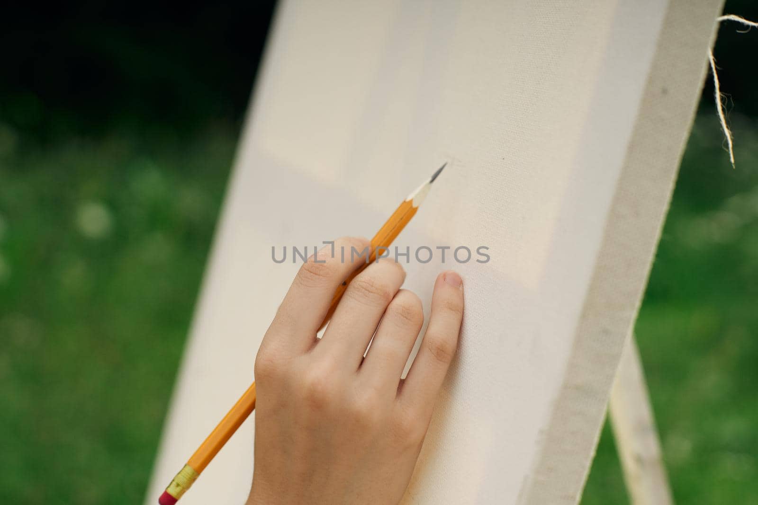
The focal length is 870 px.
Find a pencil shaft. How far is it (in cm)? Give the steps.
Pixel: (223, 430)
Edges: (193, 469), (255, 383)
Size in the image = √((255 - 193)² + (469 - 383)²) = 106 px
Physical size ≈ 4.3 cm
Distance = focal length · physical size / size in the image = 870 · 4.3 / 106 = 35.3 cm
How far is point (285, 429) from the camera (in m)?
0.33
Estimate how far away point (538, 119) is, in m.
0.30
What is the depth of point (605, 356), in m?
0.28
